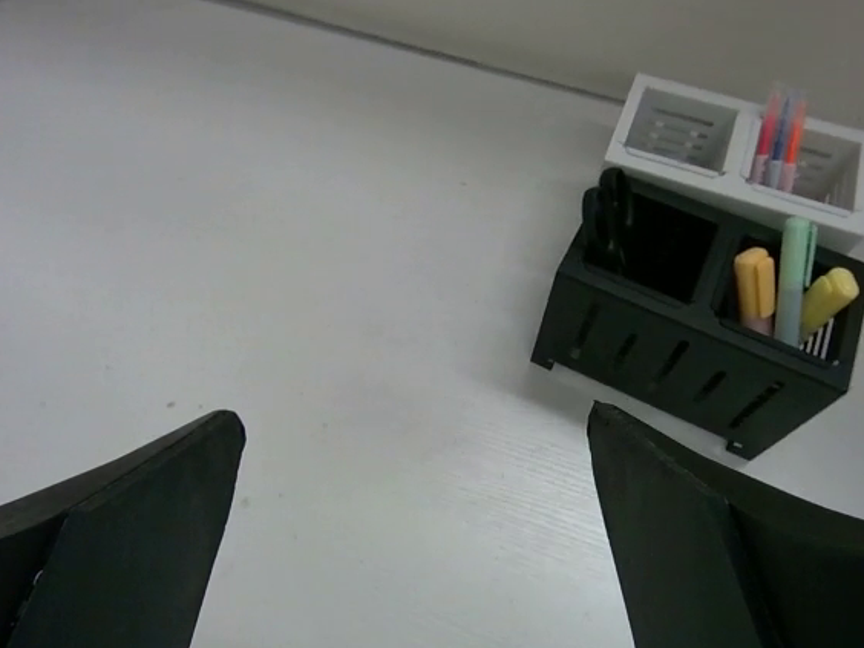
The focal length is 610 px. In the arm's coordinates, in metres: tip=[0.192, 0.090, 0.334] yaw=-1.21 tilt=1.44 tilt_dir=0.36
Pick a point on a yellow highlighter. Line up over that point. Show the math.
Yellow highlighter: pixel (835, 290)
Where the gripper would land: (434, 617)
Gap right in the image ≈ 0.255 m
Gap up in the image ≈ 0.164 m
Image right, in the arm's axes = (cos(yaw), sin(yaw)) = (cos(-1.21), sin(-1.21)) = (0.353, -0.936)
Image up, in the arm's axes = (-sin(yaw), cos(yaw)) = (0.936, 0.353)
Move = gap right × image right + gap up × image up = 0.255 × (0.353, -0.936) + 0.164 × (0.936, 0.353) = (0.244, -0.181) m
New position = tip + move = (0.192, 0.090) + (0.244, -0.181) = (0.436, -0.091) m
Distance to move = √(0.244² + (-0.181)²) = 0.304 m
Lined up before moving (within 0.02 m)? 0.304 ≥ 0.02, so no
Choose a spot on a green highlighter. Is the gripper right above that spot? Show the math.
Green highlighter: pixel (797, 252)
Where the gripper would land: (434, 617)
Gap right in the image ≈ 0.237 m
Gap up in the image ≈ 0.191 m
Image right, in the arm's axes = (cos(yaw), sin(yaw)) = (cos(-1.21), sin(-1.21)) = (0.353, -0.936)
Image up, in the arm's axes = (-sin(yaw), cos(yaw)) = (0.936, 0.353)
Move = gap right × image right + gap up × image up = 0.237 × (0.353, -0.936) + 0.191 × (0.936, 0.353) = (0.262, -0.154) m
New position = tip + move = (0.192, 0.090) + (0.262, -0.154) = (0.454, -0.064) m
Distance to move = √(0.262² + (-0.154)²) = 0.304 m
Lined up (within 0.02 m)? 0.304 ≥ 0.02, so no
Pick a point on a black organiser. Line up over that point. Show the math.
Black organiser: pixel (654, 330)
Where the gripper would land: (434, 617)
Gap right in the image ≈ 0.150 m
Gap up in the image ≈ 0.158 m
Image right, in the arm's axes = (cos(yaw), sin(yaw)) = (cos(-1.21), sin(-1.21)) = (0.353, -0.936)
Image up, in the arm's axes = (-sin(yaw), cos(yaw)) = (0.936, 0.353)
Move = gap right × image right + gap up × image up = 0.150 × (0.353, -0.936) + 0.158 × (0.936, 0.353) = (0.201, -0.085) m
New position = tip + move = (0.192, 0.090) + (0.201, -0.085) = (0.393, 0.005) m
Distance to move = √(0.201² + (-0.085)²) = 0.218 m
Lined up before moving (within 0.02 m)? 0.218 ≥ 0.02, so no
